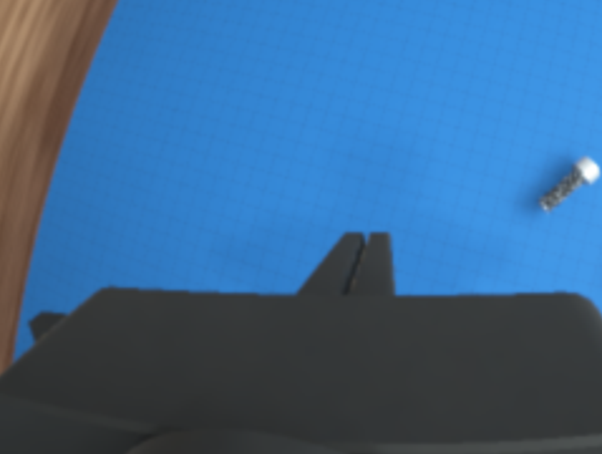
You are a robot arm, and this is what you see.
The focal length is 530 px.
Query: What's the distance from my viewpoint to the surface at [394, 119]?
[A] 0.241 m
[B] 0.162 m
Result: A
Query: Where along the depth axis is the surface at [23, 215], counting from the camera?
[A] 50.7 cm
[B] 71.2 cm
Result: A
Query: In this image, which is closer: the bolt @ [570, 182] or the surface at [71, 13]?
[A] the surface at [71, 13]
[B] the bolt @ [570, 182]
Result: B
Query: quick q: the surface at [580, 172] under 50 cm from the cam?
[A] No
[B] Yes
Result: B
